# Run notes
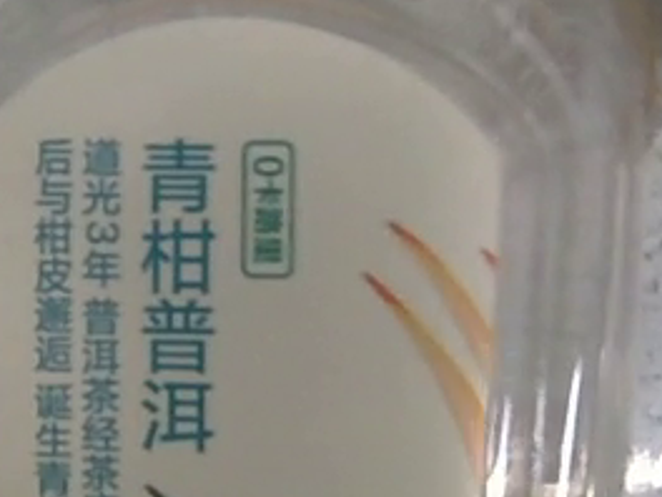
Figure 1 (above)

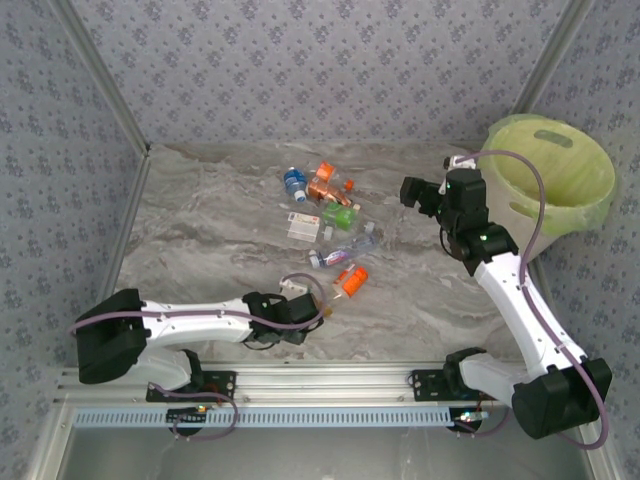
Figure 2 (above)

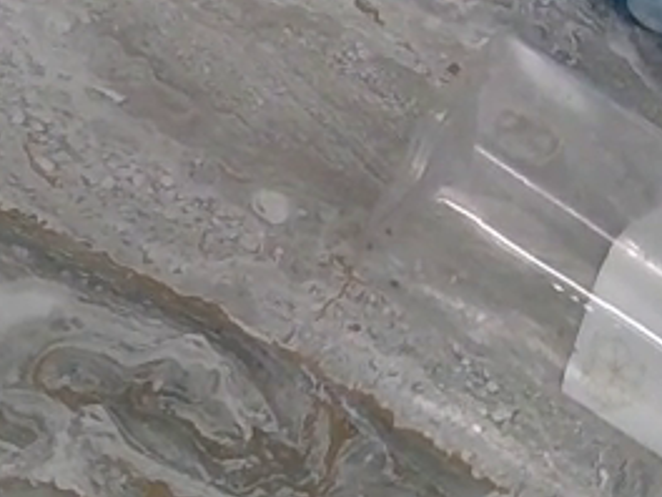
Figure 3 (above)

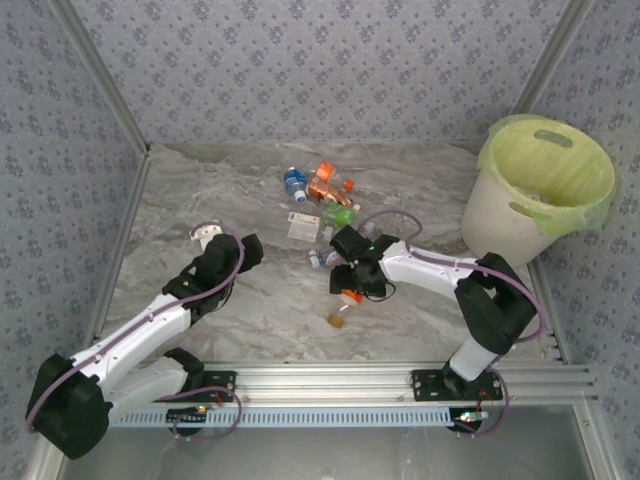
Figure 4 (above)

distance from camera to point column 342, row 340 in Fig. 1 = 6 centimetres
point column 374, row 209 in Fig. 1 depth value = 6 centimetres
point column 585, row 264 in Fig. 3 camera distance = 30 centimetres
